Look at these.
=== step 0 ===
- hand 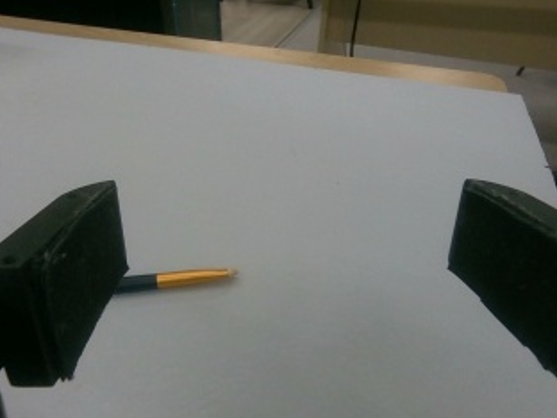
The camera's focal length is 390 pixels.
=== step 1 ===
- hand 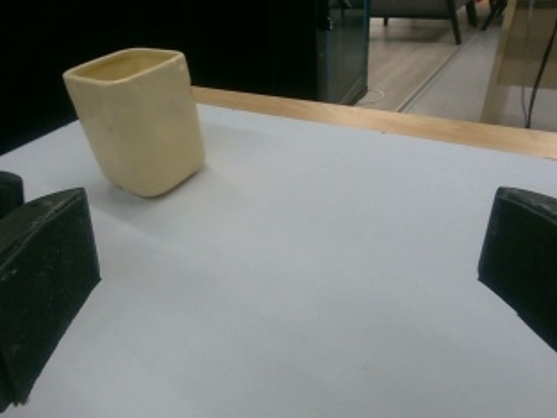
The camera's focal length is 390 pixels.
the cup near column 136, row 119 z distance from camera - 30.0 cm
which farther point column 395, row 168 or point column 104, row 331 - point column 395, row 168
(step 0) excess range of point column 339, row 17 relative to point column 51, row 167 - 120.1 cm
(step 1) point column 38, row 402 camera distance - 20.2 cm
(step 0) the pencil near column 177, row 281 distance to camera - 19.5 cm
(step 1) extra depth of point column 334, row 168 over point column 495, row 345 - 15.8 cm
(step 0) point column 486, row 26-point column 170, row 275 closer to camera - point column 170, row 275
